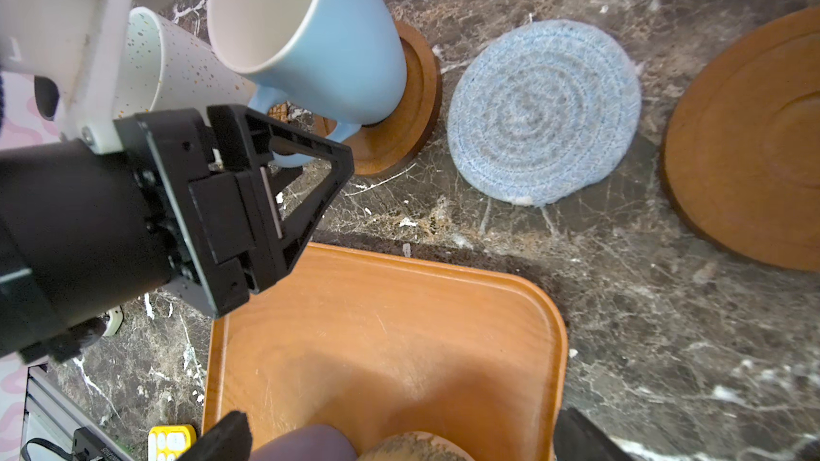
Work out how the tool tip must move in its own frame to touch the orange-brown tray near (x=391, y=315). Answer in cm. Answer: In the end effector's own frame, reaching the orange-brown tray near (x=391, y=315) takes a move of 0.7 cm to the left, 6.4 cm down and 13.1 cm forward.
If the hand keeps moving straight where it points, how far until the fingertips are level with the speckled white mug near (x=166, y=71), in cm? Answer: Still 18.0 cm.
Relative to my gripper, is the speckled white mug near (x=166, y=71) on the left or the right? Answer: Going by the photo, left.
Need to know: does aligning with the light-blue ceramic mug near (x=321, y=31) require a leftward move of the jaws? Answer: Yep.
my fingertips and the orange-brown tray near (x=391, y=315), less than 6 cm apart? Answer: Nope.
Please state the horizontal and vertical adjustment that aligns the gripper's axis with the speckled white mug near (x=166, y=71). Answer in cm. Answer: The gripper should go 15.9 cm to the left and 8.8 cm up.
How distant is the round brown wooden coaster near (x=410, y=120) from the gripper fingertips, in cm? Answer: The gap is 19.1 cm.
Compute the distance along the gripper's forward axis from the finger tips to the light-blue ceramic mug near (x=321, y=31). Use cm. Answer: About 11.1 cm.
